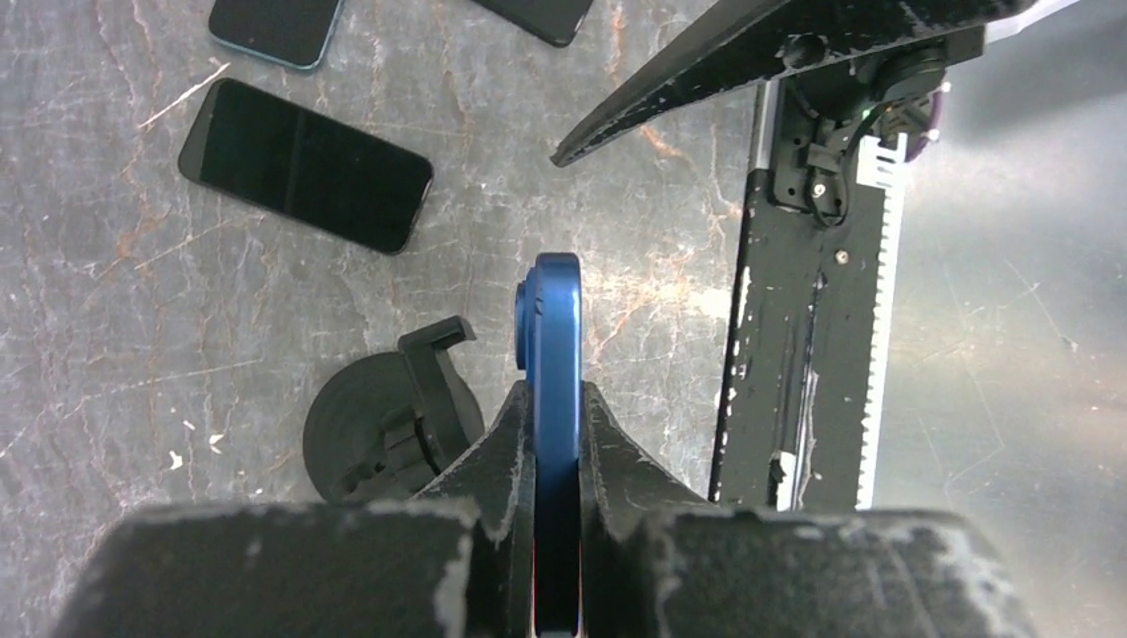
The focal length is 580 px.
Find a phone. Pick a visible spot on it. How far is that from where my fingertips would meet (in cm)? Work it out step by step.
Where the fingertips would meet: at (564, 392), depth ≈ 14.9 cm
Phone: at (271, 153), depth ≈ 36.5 cm
Forward = object depth − fingertip depth = 36.5 − 14.9 = 21.6 cm
Right of the fingertips ≈ -19.0 cm
Down from the fingertips ≈ -12.6 cm
Total distance = √(forward² + right² + down²) = √(21.6² + (-19.0)² + (-12.6)²) = 31.4 cm
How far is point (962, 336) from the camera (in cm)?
46.2
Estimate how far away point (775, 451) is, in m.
0.426
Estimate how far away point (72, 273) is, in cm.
34.6
